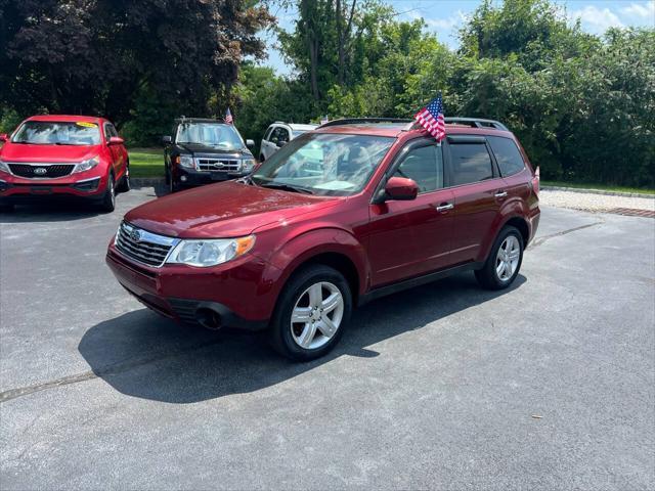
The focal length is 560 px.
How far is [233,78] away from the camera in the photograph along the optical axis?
58.0 ft

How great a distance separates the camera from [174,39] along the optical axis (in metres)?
15.5

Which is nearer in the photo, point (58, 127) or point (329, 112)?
point (58, 127)

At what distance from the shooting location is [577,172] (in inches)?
811

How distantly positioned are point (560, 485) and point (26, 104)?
66.0 ft

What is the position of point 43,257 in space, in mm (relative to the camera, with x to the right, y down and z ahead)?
(-3614, 150, 7086)

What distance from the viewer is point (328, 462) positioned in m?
3.03

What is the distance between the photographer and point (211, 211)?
4238 mm

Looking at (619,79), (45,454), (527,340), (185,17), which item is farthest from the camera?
(619,79)

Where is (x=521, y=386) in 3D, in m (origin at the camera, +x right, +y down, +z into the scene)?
(1.40, 1.02, 4.02)

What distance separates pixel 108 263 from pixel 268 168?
1.77 meters

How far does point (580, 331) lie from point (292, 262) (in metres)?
2.93

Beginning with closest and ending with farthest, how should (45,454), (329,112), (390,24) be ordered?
(45,454) < (329,112) < (390,24)

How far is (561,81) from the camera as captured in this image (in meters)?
18.6

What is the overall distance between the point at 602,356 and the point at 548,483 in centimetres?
203

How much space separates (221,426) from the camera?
11.0ft

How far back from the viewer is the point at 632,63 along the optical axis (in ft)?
60.8

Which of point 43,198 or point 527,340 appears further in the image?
point 43,198

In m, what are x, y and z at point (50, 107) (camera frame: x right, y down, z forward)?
(-9.27, -4.61, 18.64)

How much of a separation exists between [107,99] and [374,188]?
61.1 feet

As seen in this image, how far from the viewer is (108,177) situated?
9.97 metres

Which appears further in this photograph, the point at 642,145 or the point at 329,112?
the point at 329,112

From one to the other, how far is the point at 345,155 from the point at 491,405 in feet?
8.13
